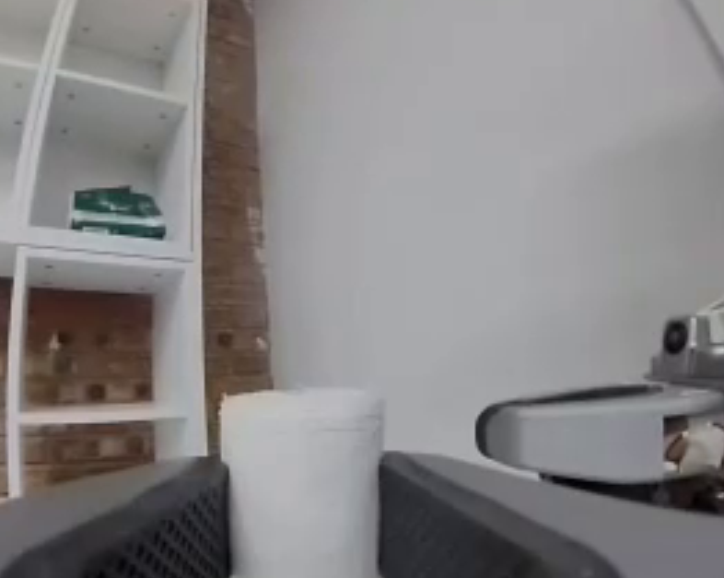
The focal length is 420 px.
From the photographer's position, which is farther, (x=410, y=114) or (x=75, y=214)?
(x=410, y=114)

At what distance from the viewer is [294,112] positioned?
1.117m

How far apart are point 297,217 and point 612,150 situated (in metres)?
0.750

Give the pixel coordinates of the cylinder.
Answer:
(299, 529)

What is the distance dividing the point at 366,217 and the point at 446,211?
204mm

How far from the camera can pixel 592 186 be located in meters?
0.619

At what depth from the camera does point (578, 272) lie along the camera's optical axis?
63.4 cm

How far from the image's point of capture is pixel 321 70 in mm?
1048

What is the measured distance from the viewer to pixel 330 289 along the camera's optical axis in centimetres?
98.7

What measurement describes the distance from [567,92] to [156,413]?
2.838 ft

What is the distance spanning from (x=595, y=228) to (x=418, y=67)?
1.662 feet

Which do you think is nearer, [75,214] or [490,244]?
[75,214]

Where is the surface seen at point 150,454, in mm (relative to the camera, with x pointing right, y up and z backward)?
(-469, -393, -854)

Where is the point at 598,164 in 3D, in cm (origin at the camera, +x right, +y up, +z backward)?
(38.3, 18.9, -61.3)

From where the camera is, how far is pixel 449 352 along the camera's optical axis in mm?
779

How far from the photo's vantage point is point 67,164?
761 mm

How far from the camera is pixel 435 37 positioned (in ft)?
2.646

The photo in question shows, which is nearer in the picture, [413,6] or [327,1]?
[413,6]
